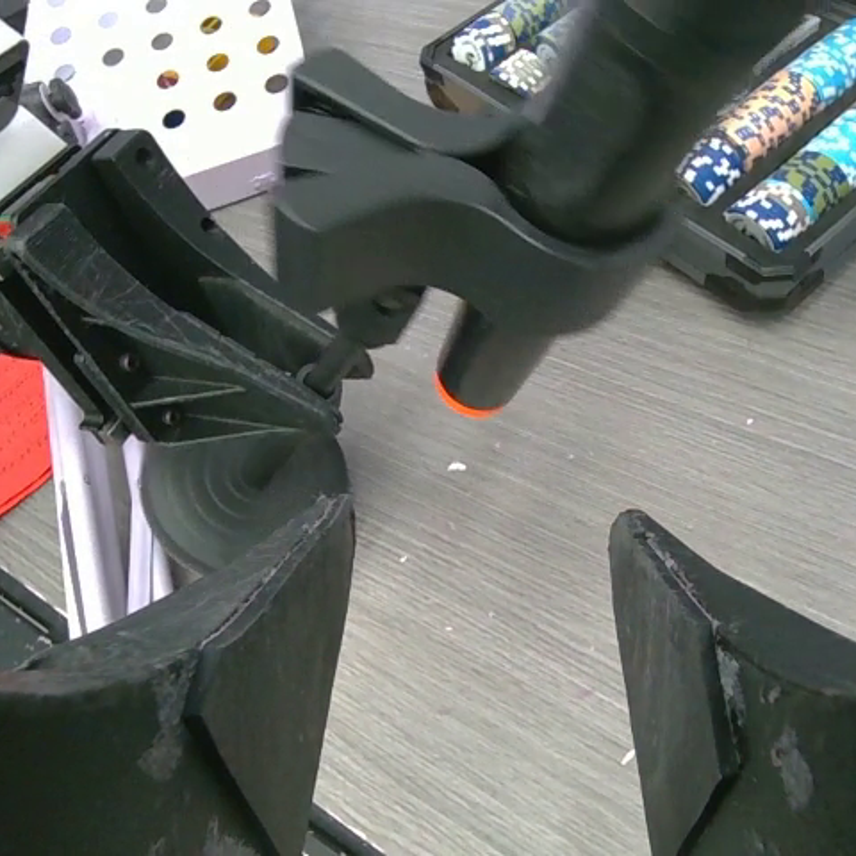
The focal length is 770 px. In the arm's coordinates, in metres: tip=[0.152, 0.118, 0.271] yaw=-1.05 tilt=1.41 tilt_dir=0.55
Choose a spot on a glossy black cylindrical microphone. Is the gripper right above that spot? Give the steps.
Glossy black cylindrical microphone: at (658, 57)
Going straight down, the gripper lands at: (596, 733)
Gap right in the picture: about 0.047 m
Gap up in the picture: about 0.109 m
Picture right, in the arm's axes = (cos(yaw), sin(yaw)) = (cos(-1.05), sin(-1.05)) = (0.498, -0.867)
Picture up, in the arm's axes = (-sin(yaw), cos(yaw)) = (0.867, 0.498)
Move = gap right * picture right + gap up * picture up = 0.047 * (0.498, -0.867) + 0.109 * (0.867, 0.498) = (0.118, 0.014) m
Target = tip + move = (0.152, 0.118) + (0.118, 0.014) = (0.270, 0.132) m
Length of the move = sqrt(0.118^2 + 0.014^2) = 0.119 m
Lined up (within 0.02 m)? 0.119 >= 0.02, so no
